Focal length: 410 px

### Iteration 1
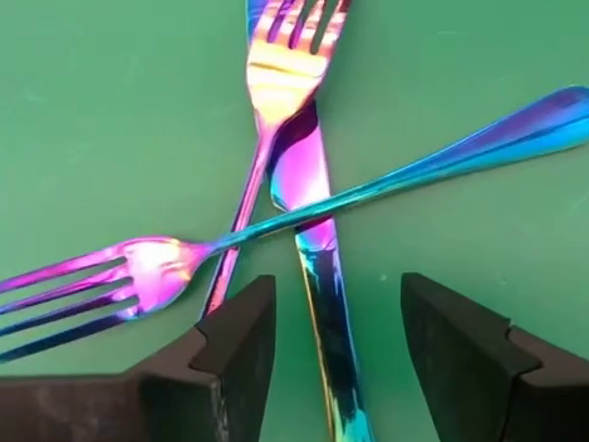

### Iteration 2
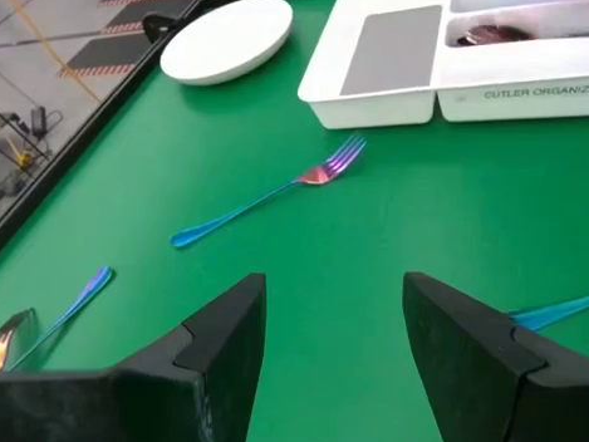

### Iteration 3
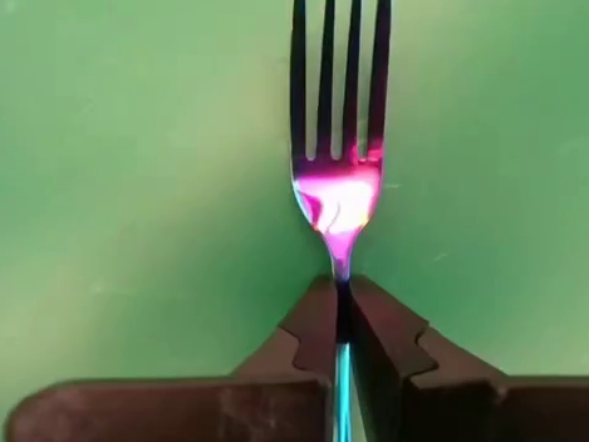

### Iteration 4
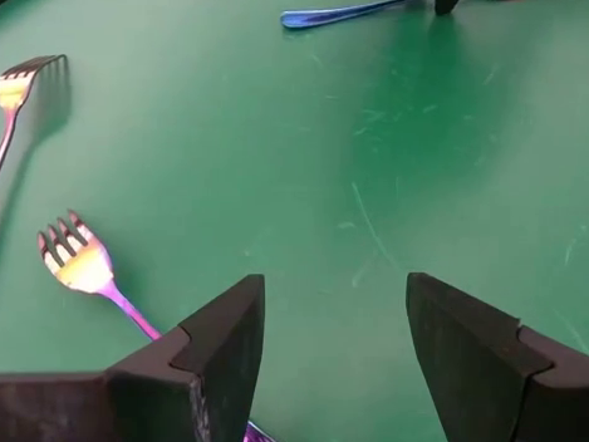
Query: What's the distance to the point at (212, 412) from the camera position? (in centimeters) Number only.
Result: 6.2
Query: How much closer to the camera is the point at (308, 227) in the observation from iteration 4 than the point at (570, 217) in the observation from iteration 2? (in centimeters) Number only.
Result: 8.1
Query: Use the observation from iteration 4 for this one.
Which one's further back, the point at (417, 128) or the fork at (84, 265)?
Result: point at (417, 128)
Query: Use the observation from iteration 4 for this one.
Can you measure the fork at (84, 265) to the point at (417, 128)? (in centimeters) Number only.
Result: 18.4
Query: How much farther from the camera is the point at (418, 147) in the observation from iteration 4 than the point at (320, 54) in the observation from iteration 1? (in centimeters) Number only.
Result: 8.7
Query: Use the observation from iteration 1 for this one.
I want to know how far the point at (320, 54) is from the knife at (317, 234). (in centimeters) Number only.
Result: 5.7
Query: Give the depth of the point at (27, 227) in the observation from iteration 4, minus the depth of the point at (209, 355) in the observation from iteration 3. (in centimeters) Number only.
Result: 11.7
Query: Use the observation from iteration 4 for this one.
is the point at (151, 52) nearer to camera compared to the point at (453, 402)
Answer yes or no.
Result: no
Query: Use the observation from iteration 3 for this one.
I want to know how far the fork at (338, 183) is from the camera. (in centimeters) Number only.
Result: 9.8
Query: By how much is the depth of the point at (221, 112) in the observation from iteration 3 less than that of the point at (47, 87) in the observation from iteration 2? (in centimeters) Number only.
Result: 333.4
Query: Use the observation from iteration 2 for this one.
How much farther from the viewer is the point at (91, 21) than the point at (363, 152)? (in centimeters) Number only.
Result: 375.3
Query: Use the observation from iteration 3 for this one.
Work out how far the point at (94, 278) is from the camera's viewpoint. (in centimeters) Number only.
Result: 10.7
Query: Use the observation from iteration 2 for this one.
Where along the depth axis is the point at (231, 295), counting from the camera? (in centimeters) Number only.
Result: 8.9
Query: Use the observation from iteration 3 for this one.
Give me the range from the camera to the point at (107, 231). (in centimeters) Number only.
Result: 10.6
